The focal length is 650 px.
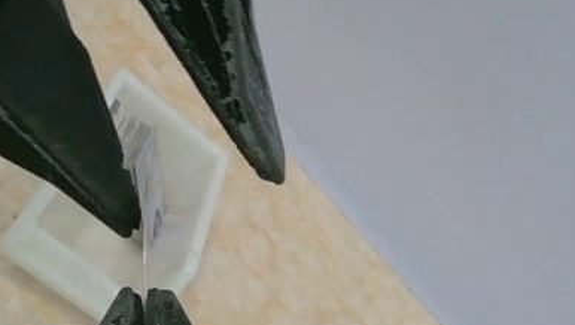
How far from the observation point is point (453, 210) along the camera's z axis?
802 millimetres

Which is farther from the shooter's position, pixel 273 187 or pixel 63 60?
pixel 273 187

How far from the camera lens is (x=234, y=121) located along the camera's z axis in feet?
0.50

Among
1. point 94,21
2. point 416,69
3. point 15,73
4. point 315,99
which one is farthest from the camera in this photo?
point 315,99

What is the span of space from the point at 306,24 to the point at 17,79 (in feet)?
2.04

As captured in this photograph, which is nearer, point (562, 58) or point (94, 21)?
point (94, 21)

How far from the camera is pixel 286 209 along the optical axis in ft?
2.38

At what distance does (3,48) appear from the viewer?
15.3 centimetres

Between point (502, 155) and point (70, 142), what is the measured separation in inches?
25.80

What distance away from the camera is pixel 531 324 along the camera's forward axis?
836 mm

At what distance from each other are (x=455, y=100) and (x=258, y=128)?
2.028 feet

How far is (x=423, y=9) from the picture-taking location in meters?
0.71

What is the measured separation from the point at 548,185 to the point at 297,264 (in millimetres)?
288

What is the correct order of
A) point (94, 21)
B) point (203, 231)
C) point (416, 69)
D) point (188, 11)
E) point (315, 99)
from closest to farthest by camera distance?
point (188, 11) → point (203, 231) → point (94, 21) → point (416, 69) → point (315, 99)

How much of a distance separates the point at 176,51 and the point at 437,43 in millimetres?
618

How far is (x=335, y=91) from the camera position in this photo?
2.556 feet

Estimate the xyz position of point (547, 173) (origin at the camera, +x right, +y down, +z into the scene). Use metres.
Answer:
(0.272, 0.014, 0.750)

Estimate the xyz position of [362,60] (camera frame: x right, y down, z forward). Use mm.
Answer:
(79, -112, 755)

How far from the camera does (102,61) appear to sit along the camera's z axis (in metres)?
0.63

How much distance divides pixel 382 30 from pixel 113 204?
598mm

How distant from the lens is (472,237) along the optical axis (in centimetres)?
80.8

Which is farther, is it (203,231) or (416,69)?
(416,69)

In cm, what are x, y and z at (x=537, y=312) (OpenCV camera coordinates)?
(29.4, 18.2, 82.7)
